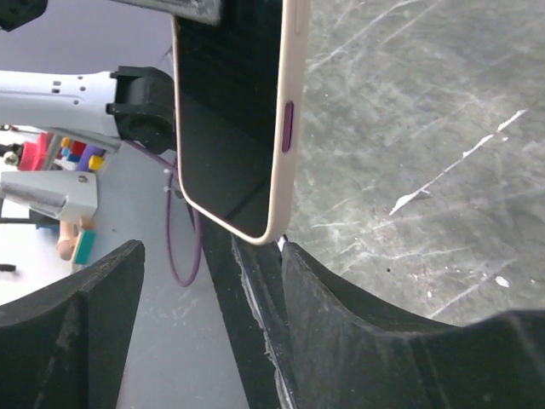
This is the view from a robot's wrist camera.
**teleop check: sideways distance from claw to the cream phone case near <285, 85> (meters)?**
0.03 m right

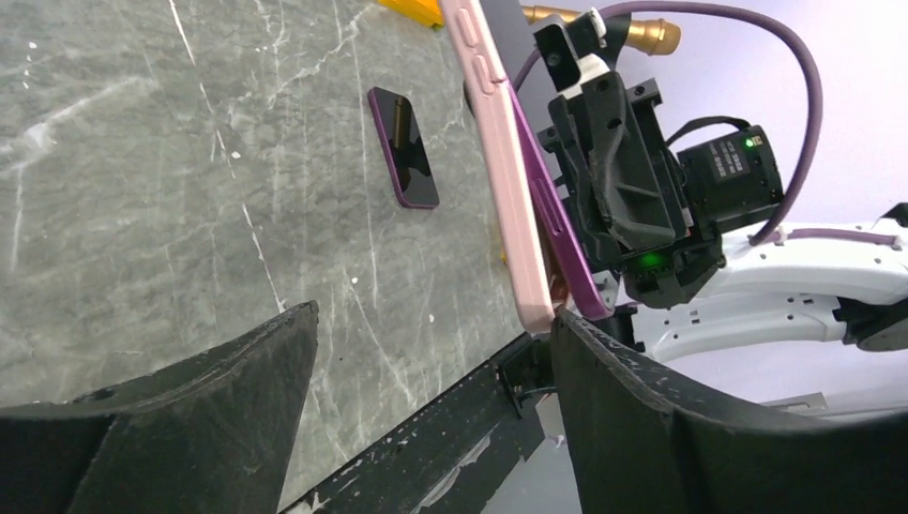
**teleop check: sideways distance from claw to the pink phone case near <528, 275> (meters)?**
0.03 m right

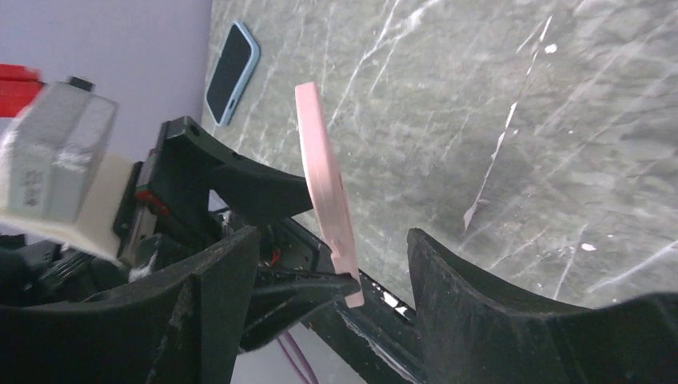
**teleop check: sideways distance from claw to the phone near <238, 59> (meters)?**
0.15 m left

